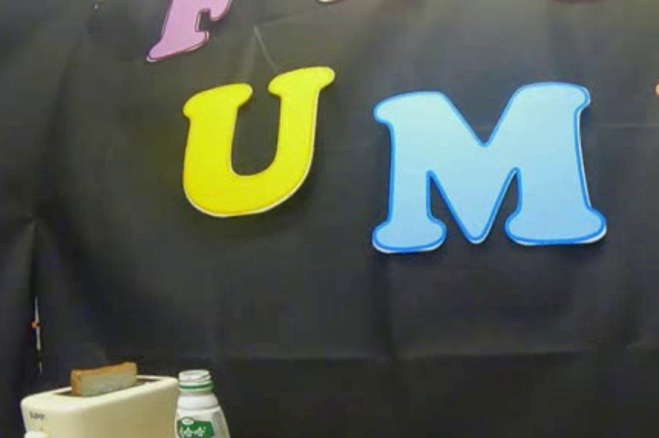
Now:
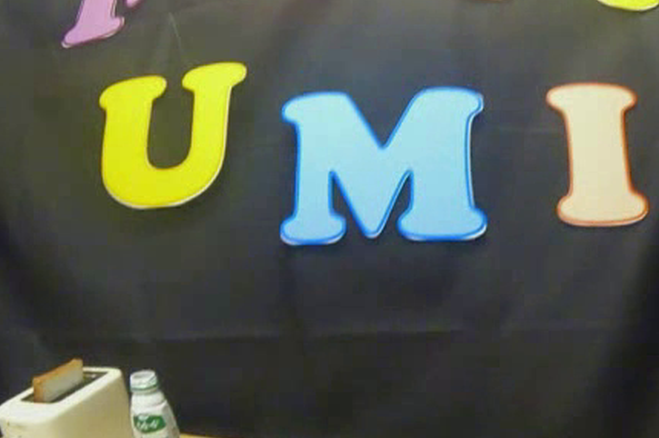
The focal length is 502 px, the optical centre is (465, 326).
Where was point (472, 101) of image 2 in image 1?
[578, 96]
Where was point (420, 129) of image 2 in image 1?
[524, 125]
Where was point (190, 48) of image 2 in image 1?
[276, 56]
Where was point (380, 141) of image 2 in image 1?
[481, 139]
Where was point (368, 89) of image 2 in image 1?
[464, 88]
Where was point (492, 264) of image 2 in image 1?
[615, 272]
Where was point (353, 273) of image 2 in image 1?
[456, 284]
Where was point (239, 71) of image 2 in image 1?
[327, 74]
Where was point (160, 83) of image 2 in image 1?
[245, 90]
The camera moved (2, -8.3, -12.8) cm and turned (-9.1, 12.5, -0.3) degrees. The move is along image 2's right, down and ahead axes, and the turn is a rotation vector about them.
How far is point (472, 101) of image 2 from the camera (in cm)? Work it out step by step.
Match in image 1: (578, 96)
Lens distortion: too large to triangulate
Depth by eye ≈ 77.9 cm
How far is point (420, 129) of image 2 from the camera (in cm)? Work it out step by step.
Match in image 1: (524, 125)
Lens distortion: too large to triangulate
Depth by eye ≈ 77.7 cm
